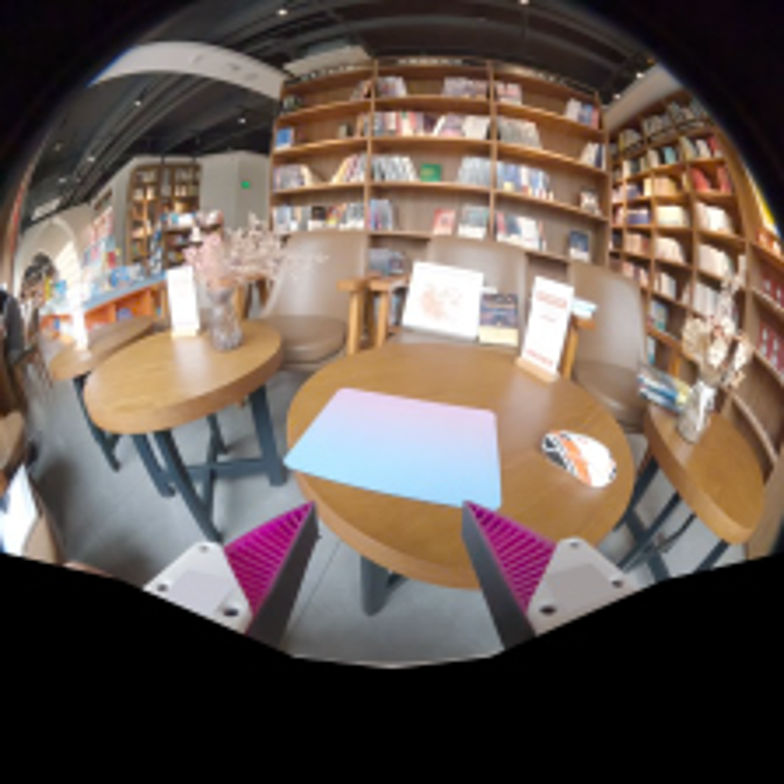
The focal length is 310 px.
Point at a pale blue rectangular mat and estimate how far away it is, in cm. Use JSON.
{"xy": [397, 446], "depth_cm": 40.4}
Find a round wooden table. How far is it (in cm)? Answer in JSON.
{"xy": [418, 540], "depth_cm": 27.7}
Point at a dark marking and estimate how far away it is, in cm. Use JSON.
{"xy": [561, 456], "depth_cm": 36.7}
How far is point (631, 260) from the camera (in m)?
2.540
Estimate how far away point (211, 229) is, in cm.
413.0
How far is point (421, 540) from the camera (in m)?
0.277
